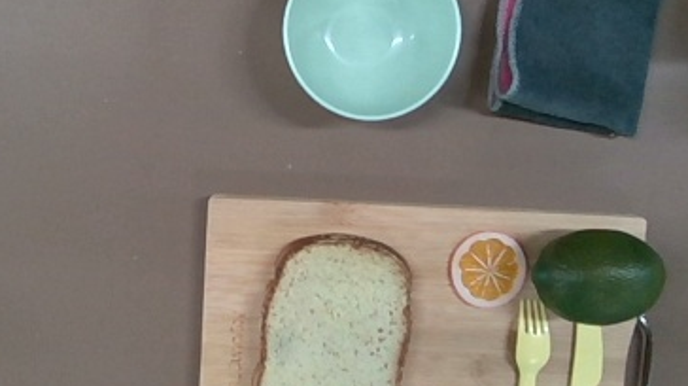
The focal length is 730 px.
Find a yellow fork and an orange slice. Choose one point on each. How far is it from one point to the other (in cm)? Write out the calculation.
Yellow fork: pixel (535, 328), depth ≈ 54.1 cm
Orange slice: pixel (488, 267), depth ≈ 54.0 cm
Difference in the image plane ≈ 5.7 cm
Depth difference = 54.1 - 54.0 = 0.1 cm
Total distance = √(difference in the image plane² + depth difference²) = √(5.7² + 0.1²) = 5.7 cm
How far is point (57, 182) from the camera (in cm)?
55.2
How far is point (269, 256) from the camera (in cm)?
54.4
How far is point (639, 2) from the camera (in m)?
0.527
